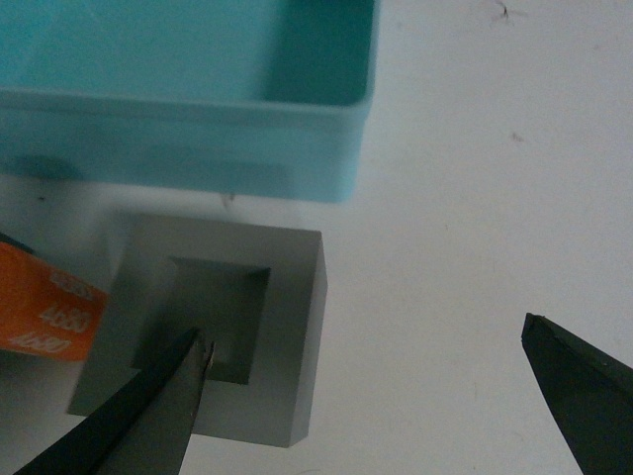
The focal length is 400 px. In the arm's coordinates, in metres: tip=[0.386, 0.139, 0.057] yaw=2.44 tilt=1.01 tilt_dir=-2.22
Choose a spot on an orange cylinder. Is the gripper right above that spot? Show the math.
Orange cylinder: at (51, 311)
Spot straight below the gripper: (345, 396)
Error right in the image ≈ -0.146 m
Error up in the image ≈ 0.031 m
Image right, in the arm's axes = (cos(yaw), sin(yaw)) = (cos(2.44), sin(2.44)) = (-0.764, 0.645)
Image up, in the arm's axes = (-sin(yaw), cos(yaw)) = (-0.645, -0.764)
Move = error right × image right + error up × image up = -0.146 × (-0.764, 0.645) + 0.031 × (-0.645, -0.764) = (0.092, -0.118) m
New position = tip + move = (0.386, 0.139) + (0.092, -0.118) = (0.478, 0.021) m
Distance to move = √(0.092² + (-0.118)²) = 0.150 m
Lined up (within 0.02 m)? 0.150 ≥ 0.02, so no
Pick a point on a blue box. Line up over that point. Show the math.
Blue box: at (208, 74)
Spot straight below the gripper: (345, 396)
Error right in the image ≈ -0.113 m
Error up in the image ≈ 0.256 m
Image right, in the arm's axes = (cos(yaw), sin(yaw)) = (cos(2.44), sin(2.44)) = (-0.764, 0.645)
Image up, in the arm's axes = (-sin(yaw), cos(yaw)) = (-0.645, -0.764)
Move = error right × image right + error up × image up = -0.113 × (-0.764, 0.645) + 0.256 × (-0.645, -0.764) = (-0.079, -0.268) m
New position = tip + move = (0.386, 0.139) + (-0.079, -0.268) = (0.307, -0.129) m
Distance to move = √((-0.079)² + (-0.268)²) = 0.279 m
Lined up before the move (within 0.02 m)? 0.279 ≥ 0.02, so no
